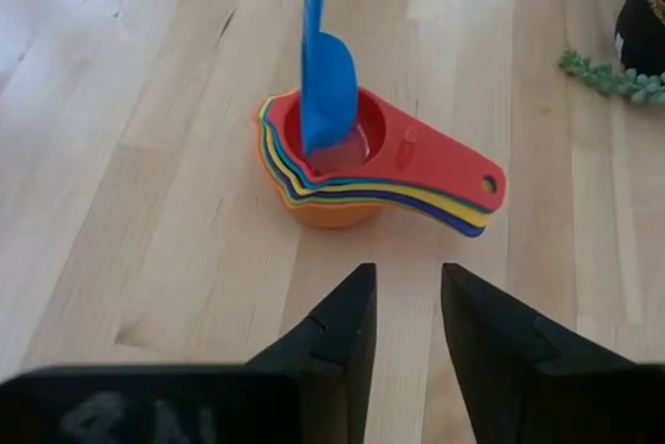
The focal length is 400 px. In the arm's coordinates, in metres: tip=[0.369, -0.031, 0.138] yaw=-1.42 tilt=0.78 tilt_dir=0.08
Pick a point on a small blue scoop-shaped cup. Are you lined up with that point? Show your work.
Small blue scoop-shaped cup: at (329, 84)
Going straight down, the gripper lands at: (373, 350)
Error right in the image: about -0.029 m
Error up in the image: about 0.097 m
Image right, in the arm's axes = (cos(yaw), sin(yaw)) = (cos(-1.42), sin(-1.42)) = (0.150, -0.989)
Image up, in the arm's axes = (-sin(yaw), cos(yaw)) = (0.989, 0.150)
Move = error right * image right + error up * image up = -0.029 * (0.150, -0.989) + 0.097 * (0.989, 0.150) = (0.092, 0.043) m
Goal = tip + move = (0.369, -0.031) + (0.092, 0.043) = (0.461, 0.012) m
Length of the move = sqrt(0.092^2 + 0.043^2) = 0.102 m
Lined up (within 0.02 m)? 0.102 >= 0.02, so no
